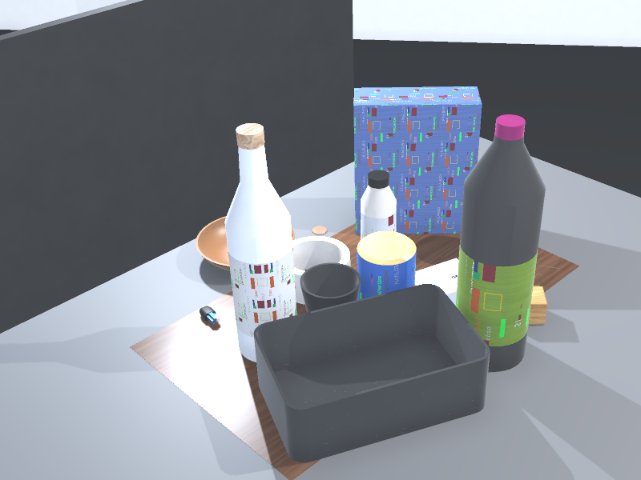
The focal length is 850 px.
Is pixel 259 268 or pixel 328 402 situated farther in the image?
pixel 259 268

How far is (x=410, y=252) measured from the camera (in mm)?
1046

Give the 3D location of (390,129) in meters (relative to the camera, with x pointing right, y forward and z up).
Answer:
(0.098, 1.187, 0.155)

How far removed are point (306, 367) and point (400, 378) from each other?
0.377 feet

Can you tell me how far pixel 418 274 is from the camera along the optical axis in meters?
1.147

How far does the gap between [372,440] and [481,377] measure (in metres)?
0.138

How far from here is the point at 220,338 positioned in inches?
42.97

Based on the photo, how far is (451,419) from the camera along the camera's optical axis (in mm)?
955

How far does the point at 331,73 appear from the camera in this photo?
5.584 feet

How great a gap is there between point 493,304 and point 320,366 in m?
0.224

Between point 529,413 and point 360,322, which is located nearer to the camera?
point 529,413

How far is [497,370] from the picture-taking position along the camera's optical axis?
101.9 cm

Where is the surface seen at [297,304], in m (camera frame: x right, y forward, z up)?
(-0.031, 1.145, -0.087)

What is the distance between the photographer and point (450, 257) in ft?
4.024

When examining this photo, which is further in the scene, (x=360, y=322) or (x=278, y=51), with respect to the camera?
(x=278, y=51)

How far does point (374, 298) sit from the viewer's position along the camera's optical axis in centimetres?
102.2

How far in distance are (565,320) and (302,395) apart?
362 mm
